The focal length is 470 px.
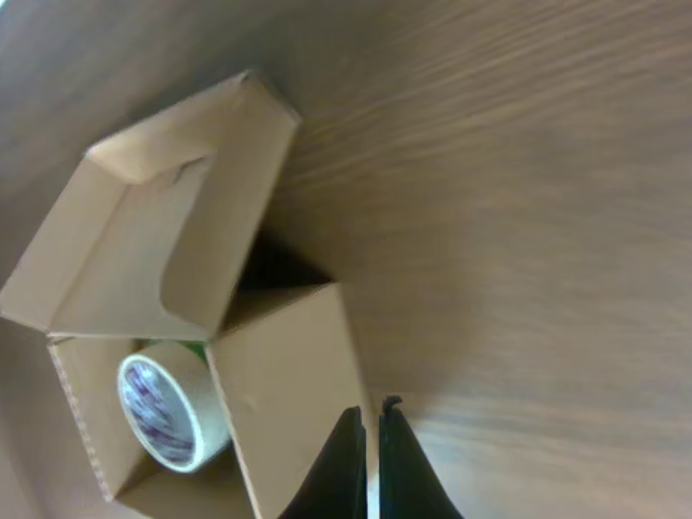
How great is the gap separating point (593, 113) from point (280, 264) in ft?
0.699

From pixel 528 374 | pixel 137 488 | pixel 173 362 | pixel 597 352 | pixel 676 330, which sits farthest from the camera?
pixel 137 488

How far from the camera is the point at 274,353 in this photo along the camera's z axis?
245 millimetres

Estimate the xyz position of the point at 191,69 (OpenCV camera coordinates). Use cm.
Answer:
(-10.6, -13.1, 32.8)

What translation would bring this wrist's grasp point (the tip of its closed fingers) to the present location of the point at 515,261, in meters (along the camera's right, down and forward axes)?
(0.077, -0.033, 0.128)

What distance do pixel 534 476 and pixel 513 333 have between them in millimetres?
84

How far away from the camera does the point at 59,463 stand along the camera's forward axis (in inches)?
31.14

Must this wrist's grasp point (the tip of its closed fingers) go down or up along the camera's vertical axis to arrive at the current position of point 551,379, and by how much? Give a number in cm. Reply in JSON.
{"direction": "down", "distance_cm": 2.6}

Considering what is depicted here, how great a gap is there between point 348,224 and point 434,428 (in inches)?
5.31

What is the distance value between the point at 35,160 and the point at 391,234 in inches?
17.82

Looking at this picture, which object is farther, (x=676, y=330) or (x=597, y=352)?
(x=597, y=352)

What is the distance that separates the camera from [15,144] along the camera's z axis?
0.543 metres

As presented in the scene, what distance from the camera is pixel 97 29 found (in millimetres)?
384

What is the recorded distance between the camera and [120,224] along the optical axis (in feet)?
1.209

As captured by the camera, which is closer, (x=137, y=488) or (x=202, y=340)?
(x=202, y=340)

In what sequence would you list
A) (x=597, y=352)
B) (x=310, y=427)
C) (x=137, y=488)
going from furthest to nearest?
(x=137, y=488) > (x=310, y=427) > (x=597, y=352)

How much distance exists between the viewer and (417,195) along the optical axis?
245 mm

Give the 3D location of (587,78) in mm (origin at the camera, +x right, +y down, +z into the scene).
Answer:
(98, -73, 183)

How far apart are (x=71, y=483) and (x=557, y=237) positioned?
0.876 metres

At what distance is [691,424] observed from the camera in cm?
19.3

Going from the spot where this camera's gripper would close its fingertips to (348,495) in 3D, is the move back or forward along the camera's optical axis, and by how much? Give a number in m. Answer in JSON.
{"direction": "back", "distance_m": 0.032}

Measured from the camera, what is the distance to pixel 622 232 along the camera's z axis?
0.622 ft

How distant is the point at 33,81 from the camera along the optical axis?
18.64 inches

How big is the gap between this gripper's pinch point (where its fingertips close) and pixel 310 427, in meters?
0.179

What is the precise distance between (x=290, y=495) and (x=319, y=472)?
0.670 feet

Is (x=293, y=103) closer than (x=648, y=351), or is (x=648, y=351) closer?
(x=648, y=351)

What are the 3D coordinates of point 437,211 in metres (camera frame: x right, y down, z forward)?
(0.048, -0.025, 0.240)
